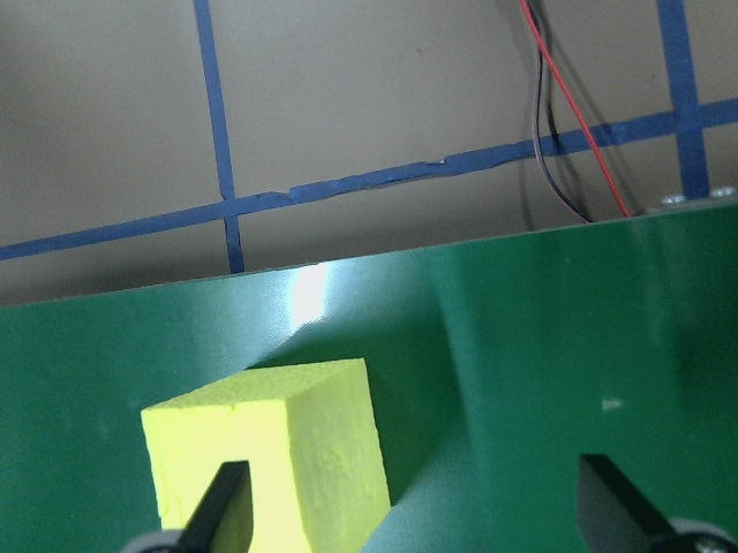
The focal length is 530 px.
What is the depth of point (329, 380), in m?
0.186
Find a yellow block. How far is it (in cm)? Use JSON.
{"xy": [298, 421], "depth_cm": 16.6}
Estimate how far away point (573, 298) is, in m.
0.184
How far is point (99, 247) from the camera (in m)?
0.359
